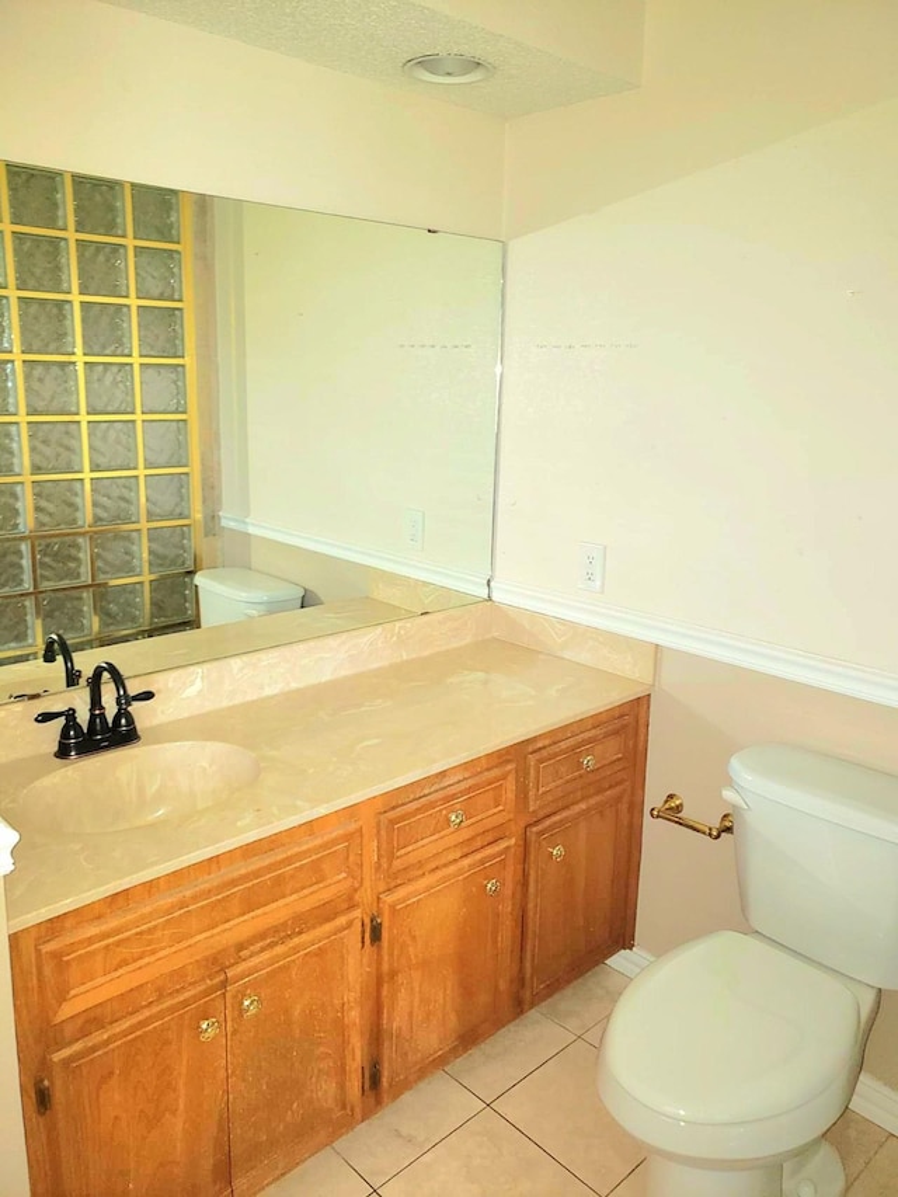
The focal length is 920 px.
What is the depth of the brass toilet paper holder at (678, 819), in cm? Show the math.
Opposite edges: (653, 806), (732, 834)
True size ≈ 19.5 cm
Apparent size = √((732 - 653)² + (834 - 806)²) = 84 px
Depth = focal length × true size / apparent size = 920 × 19.5 / 84 = 213.6 cm
